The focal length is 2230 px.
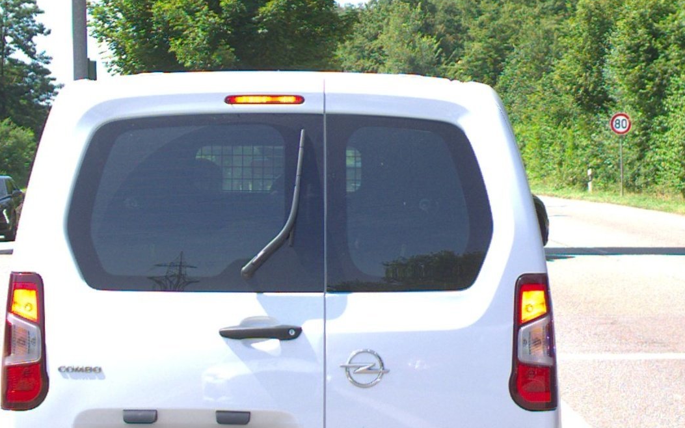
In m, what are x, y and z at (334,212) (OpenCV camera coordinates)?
(-0.02, -0.01, 6.64)

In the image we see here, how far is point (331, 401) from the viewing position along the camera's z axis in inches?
258

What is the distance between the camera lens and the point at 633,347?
18.9 metres

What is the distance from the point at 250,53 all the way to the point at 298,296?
134ft

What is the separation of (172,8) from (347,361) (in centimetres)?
4223

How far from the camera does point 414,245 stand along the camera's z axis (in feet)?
22.0

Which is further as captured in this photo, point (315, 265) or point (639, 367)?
point (639, 367)

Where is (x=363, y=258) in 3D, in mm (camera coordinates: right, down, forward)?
(62, 132, 6623)

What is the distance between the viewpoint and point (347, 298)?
21.6 feet

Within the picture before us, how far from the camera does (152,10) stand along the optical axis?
4861 centimetres

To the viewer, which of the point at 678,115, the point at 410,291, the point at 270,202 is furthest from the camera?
the point at 678,115

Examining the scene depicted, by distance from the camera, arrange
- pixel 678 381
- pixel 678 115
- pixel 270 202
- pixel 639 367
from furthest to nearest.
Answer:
pixel 678 115 → pixel 639 367 → pixel 678 381 → pixel 270 202

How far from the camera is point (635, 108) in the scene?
74.5m

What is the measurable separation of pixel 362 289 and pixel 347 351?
0.63 ft

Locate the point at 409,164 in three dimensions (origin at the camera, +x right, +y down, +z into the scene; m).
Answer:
(0.25, -0.18, 8.22)

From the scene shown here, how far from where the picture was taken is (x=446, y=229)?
6.75m

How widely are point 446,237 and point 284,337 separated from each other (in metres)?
0.58

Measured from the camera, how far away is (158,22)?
160ft

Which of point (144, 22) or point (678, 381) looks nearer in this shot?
point (678, 381)

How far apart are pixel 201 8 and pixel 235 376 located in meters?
40.6

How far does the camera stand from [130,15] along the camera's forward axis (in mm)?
49768

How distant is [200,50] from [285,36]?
2301 mm
